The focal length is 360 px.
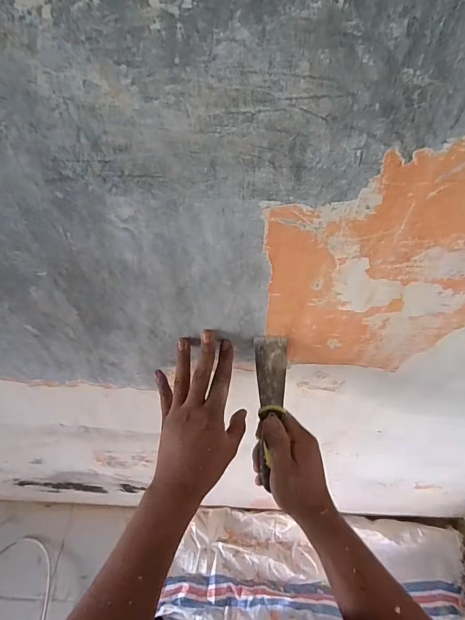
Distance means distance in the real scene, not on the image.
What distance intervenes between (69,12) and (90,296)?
0.768 feet

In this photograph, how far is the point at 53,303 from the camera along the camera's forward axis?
364 mm

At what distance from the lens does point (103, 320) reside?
15.36 inches

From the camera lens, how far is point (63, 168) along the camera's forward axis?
0.244 meters

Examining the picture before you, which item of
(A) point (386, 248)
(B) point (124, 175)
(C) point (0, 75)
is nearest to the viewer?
(C) point (0, 75)

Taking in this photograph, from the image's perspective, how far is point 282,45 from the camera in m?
0.184

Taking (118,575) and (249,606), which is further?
(249,606)

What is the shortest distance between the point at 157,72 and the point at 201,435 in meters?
0.318

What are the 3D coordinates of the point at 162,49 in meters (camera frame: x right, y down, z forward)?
(-0.037, -0.137, 0.187)

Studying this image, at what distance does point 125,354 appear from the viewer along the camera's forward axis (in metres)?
0.446

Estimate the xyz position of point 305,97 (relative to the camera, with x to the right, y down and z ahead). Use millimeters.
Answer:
(42, -121, 203)

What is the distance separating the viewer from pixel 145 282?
0.337 metres

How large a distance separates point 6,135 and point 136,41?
0.354 feet

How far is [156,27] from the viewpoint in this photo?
0.588 feet

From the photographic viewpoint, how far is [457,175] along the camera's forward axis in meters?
0.238

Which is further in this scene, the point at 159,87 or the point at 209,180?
the point at 209,180

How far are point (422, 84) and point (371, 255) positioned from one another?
13.0 cm

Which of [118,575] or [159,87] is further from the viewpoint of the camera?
[118,575]

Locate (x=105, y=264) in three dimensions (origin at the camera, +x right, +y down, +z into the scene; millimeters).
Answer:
(-115, -41, 320)

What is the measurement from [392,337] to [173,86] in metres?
0.325

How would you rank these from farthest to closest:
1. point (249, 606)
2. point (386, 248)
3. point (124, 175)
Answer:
1. point (249, 606)
2. point (386, 248)
3. point (124, 175)

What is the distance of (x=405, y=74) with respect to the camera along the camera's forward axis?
0.192m

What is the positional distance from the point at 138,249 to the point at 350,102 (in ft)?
0.625
